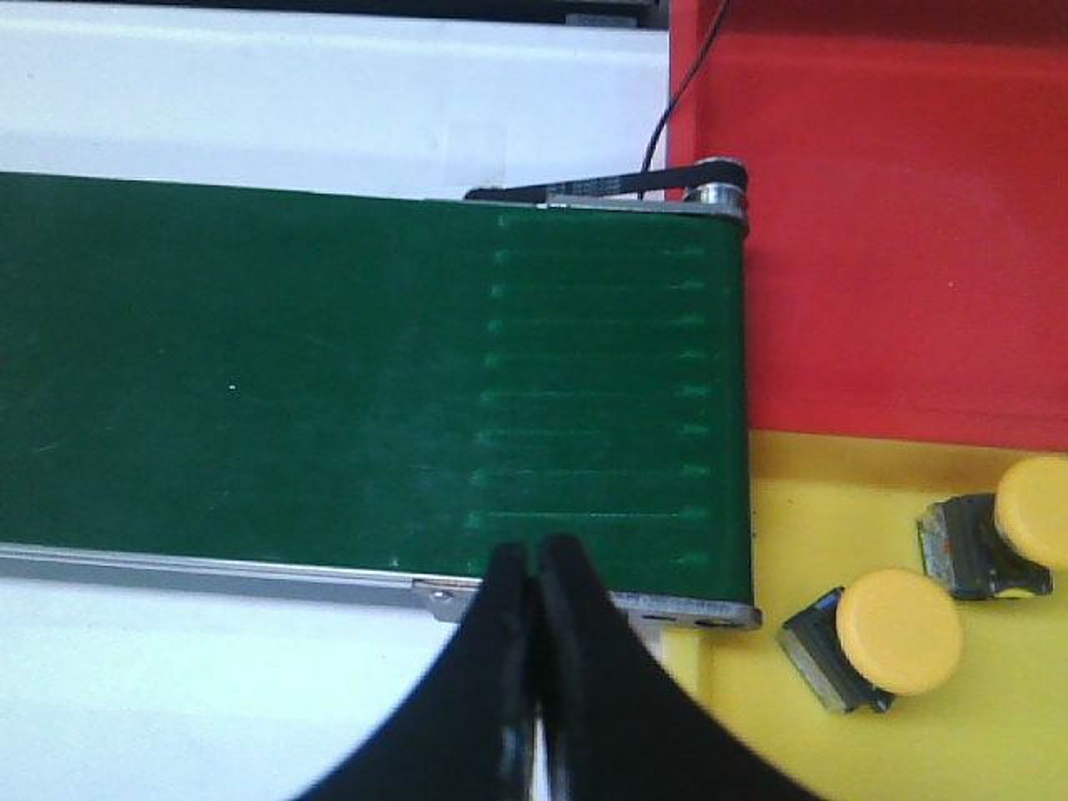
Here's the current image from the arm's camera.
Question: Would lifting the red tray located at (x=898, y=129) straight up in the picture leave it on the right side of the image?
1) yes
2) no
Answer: 1) yes

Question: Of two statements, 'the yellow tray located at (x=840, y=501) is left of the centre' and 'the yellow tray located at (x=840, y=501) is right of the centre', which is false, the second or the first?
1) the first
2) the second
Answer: 1) the first

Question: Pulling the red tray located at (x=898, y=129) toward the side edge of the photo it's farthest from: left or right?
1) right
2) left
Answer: 2) left

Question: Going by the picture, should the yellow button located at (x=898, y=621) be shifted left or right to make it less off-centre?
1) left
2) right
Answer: 1) left

